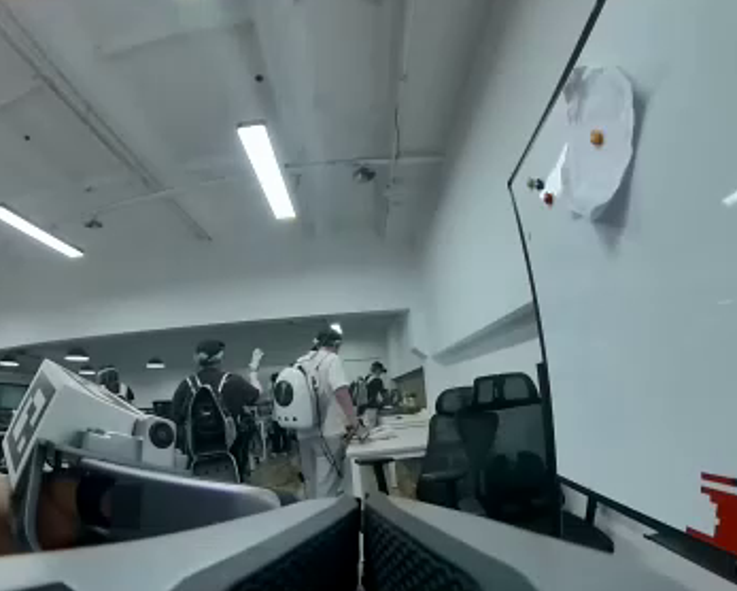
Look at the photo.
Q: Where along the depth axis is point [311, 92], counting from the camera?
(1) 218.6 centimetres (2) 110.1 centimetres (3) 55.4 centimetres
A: (1)
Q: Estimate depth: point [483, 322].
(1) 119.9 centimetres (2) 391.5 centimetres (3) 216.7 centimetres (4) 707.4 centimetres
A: (3)
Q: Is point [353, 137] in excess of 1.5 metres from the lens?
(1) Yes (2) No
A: (1)
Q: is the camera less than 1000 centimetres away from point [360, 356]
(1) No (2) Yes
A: (2)
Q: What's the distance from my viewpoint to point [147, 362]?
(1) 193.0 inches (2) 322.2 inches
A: (1)
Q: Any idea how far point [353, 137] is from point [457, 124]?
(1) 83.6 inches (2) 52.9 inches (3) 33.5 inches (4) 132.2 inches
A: (3)
